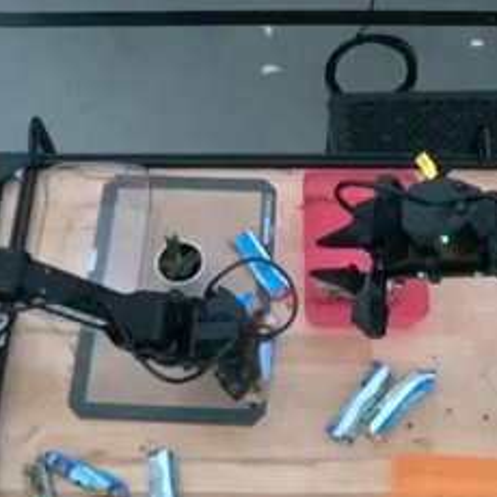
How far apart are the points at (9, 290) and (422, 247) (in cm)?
41.9
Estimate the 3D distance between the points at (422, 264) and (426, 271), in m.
0.010
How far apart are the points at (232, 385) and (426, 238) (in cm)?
38.0
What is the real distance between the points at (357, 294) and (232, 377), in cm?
30.9
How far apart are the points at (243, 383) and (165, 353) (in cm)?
17.6
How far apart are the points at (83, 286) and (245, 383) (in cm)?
29.5
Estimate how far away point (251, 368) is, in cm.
95.2
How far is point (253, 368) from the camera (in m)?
0.953
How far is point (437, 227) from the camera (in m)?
0.623
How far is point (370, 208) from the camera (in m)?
0.691
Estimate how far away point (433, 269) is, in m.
0.711
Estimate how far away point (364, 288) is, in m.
0.711
